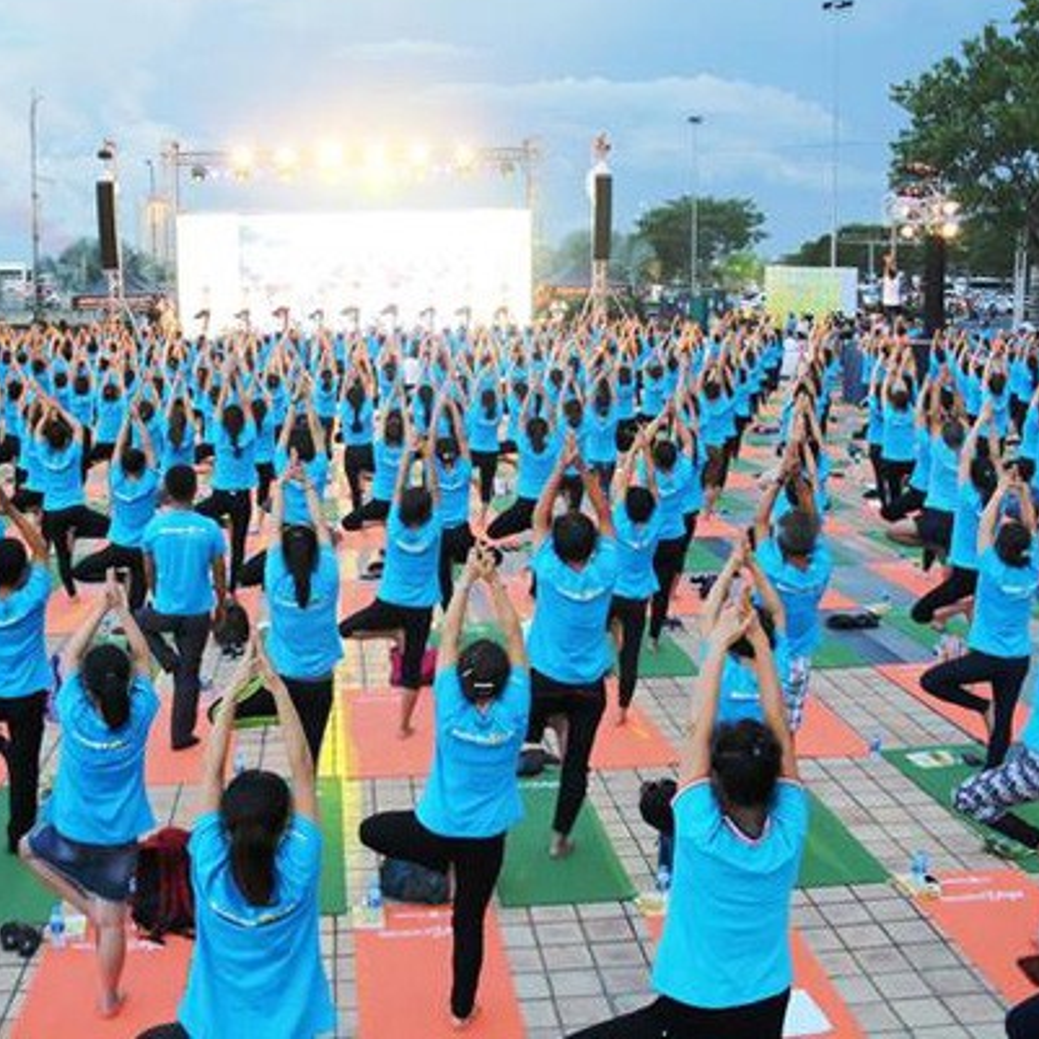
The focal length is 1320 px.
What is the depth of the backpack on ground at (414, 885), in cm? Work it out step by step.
Edges: (378, 879), (451, 887)
True size ≈ 35.8 cm
Size in the image = √((451 − 378)² + (887 − 879)²) = 73 px
Distance from the camera = focal length × true size ÷ size in the image = 1320 × 35.8 ÷ 73 = 647.3 cm
